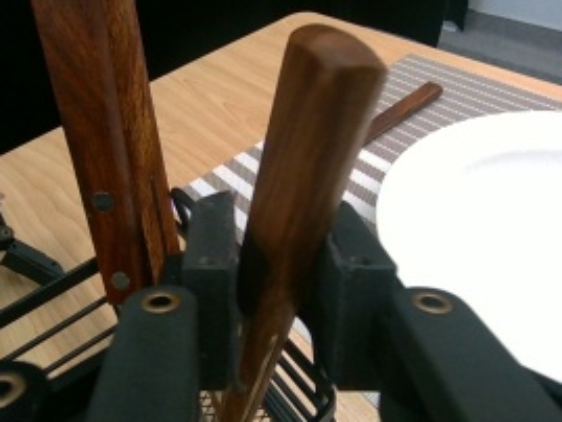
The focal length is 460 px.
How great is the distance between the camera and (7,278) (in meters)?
0.300

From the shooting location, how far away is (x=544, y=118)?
12.74 inches

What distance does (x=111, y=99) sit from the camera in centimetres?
11.3

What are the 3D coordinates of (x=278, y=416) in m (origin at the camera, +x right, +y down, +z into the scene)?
(-0.002, 0.093, 0.206)

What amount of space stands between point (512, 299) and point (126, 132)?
224mm

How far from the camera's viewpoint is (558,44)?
162.5 cm

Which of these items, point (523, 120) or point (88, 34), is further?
point (523, 120)

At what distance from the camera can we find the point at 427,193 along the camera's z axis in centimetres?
29.0

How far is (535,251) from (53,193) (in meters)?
0.351

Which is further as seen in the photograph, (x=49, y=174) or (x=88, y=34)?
(x=49, y=174)

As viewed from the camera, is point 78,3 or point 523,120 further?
point 523,120

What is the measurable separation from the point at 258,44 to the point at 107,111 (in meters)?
0.449

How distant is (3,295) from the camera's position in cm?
29.0

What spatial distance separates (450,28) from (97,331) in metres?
1.956

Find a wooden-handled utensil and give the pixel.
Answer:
(303,178)

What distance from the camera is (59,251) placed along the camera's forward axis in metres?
0.317

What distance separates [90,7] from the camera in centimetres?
10.1

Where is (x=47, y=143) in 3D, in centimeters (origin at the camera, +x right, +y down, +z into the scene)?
(-23.0, -6.7, 42.2)
